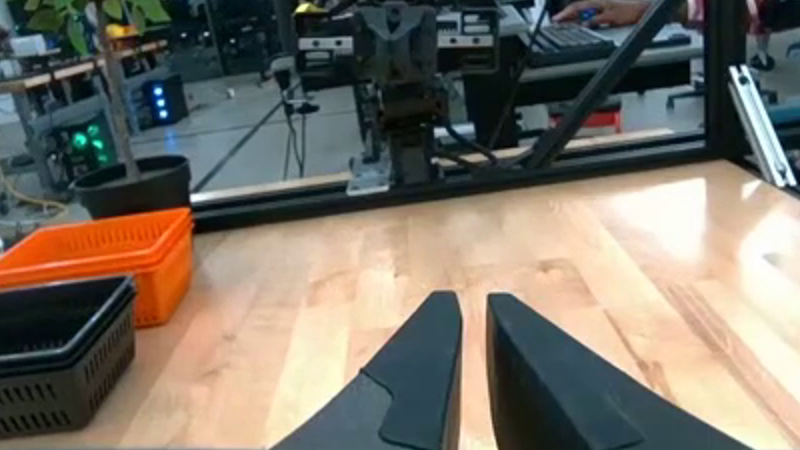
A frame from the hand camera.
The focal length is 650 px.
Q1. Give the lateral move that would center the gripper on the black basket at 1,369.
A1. About 0.262m left.

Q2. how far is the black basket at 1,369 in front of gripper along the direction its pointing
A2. The black basket at 1,369: 0.242m.

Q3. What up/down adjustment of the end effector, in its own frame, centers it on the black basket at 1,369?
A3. 0.169m down in the wrist view.

